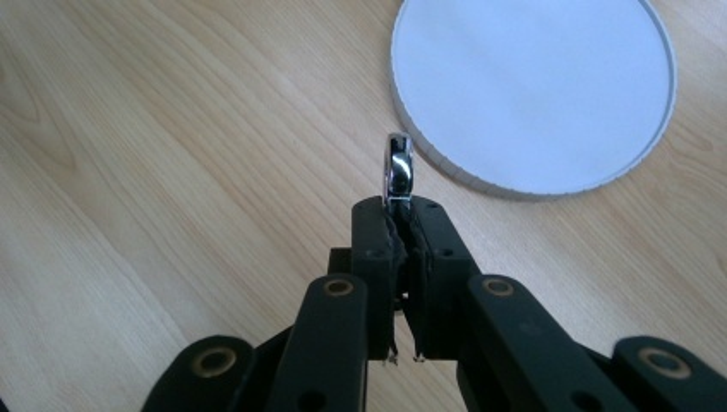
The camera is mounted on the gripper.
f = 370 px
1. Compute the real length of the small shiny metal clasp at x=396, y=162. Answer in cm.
1.9 cm
